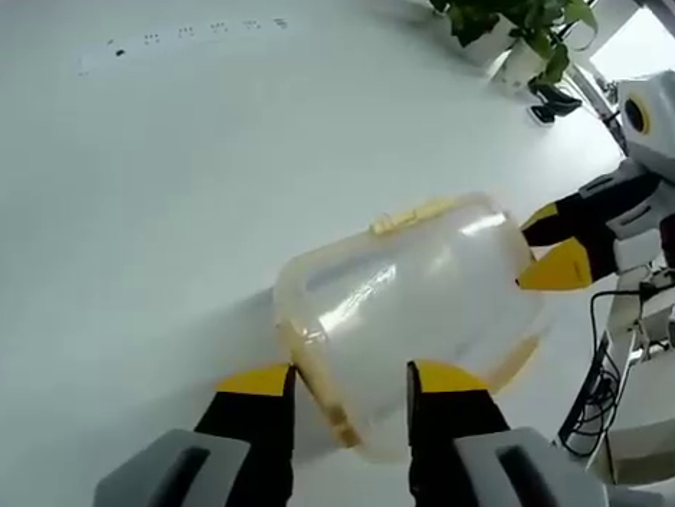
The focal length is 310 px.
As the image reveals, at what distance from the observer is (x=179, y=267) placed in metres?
0.178

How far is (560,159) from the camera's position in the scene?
0.446m

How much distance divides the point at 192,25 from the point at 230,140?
19.9 cm

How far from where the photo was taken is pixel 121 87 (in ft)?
0.654

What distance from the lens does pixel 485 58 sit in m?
0.441

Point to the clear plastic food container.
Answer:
(412,306)

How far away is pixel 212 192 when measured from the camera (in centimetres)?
20.3

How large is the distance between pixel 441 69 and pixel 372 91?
18.2cm

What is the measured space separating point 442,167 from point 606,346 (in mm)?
555

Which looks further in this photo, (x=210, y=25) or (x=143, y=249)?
(x=210, y=25)

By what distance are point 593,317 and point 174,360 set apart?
1.582 ft

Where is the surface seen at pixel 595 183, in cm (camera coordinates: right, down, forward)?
(20.2, -5.0, 17.1)

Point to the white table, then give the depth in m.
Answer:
[131, 190], 0.180 m

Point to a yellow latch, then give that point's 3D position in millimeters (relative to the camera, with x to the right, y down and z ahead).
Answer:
(323, 392), at (-7, 59, 120)

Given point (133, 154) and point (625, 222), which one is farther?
point (133, 154)

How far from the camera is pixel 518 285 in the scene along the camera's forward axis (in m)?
0.172

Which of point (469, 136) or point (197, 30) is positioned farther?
point (469, 136)

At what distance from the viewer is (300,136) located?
24.7 cm

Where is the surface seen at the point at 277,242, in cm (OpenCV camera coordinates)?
(-4.2, -0.7, 20.7)

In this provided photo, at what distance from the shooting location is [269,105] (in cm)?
24.8
